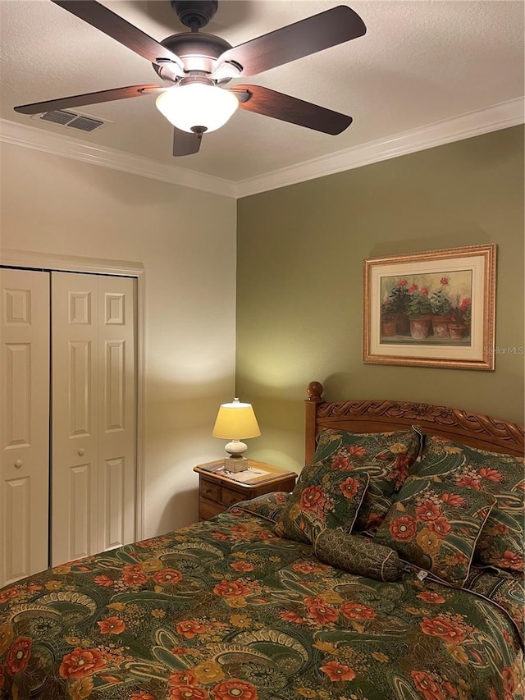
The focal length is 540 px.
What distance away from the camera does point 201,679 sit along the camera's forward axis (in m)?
1.49

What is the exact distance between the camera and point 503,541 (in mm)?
2125

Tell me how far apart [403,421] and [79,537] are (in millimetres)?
2082

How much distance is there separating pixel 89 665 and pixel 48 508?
181 centimetres

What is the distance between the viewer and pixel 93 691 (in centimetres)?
145

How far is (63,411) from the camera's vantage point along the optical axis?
324 centimetres

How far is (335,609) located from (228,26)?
2.12 meters

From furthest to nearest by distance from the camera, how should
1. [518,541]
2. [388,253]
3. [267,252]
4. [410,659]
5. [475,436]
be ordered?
[267,252]
[388,253]
[475,436]
[518,541]
[410,659]

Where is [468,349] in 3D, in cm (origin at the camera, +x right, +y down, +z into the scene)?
(107, 0, 280)

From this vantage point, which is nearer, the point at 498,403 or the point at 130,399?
the point at 498,403

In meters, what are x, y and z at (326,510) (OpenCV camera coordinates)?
(0.28, 0.71, 2.38)

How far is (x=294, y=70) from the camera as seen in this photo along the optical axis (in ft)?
7.56

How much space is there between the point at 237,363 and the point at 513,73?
2579 mm

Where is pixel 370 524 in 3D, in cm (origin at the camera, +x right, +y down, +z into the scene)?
(48, 78, 242)

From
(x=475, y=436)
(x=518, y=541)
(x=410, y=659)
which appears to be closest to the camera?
(x=410, y=659)

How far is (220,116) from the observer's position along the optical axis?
1768mm

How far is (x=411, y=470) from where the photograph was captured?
255 centimetres

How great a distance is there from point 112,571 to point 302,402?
1.83m

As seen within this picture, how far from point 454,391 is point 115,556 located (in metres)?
1.86

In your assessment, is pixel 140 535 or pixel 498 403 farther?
pixel 140 535

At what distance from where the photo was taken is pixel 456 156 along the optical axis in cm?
285

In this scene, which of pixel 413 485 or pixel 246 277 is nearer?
pixel 413 485

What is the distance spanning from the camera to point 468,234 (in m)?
2.81
